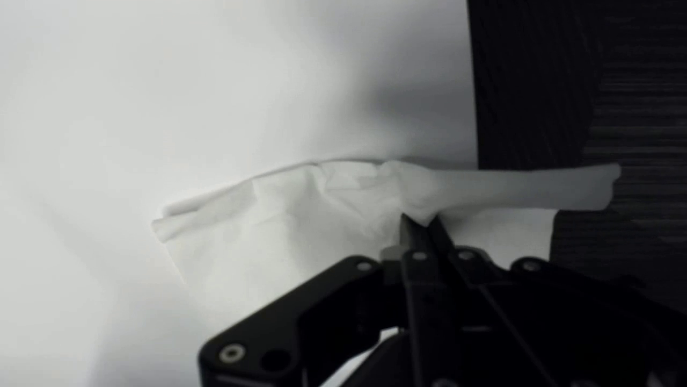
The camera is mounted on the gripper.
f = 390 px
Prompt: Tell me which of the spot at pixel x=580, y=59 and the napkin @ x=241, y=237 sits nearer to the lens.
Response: napkin @ x=241, y=237

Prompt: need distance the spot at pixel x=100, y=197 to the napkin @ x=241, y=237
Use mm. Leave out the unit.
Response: 62

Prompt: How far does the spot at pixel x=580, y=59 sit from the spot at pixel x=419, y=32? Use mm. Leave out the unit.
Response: 944

